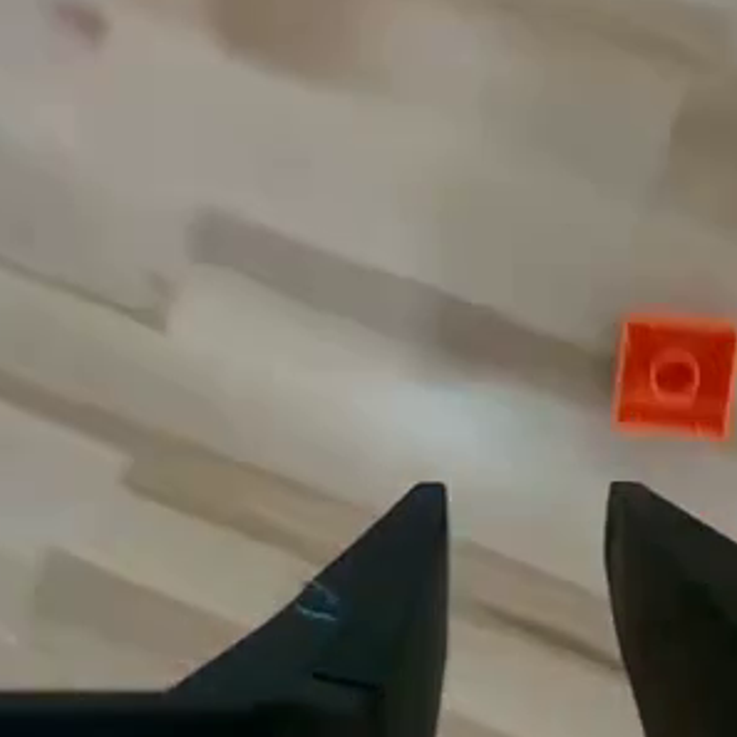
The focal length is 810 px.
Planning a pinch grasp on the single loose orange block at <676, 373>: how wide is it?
I'd say 3.3 cm.
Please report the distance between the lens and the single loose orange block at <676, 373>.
It's roughly 22.0 cm from the lens.
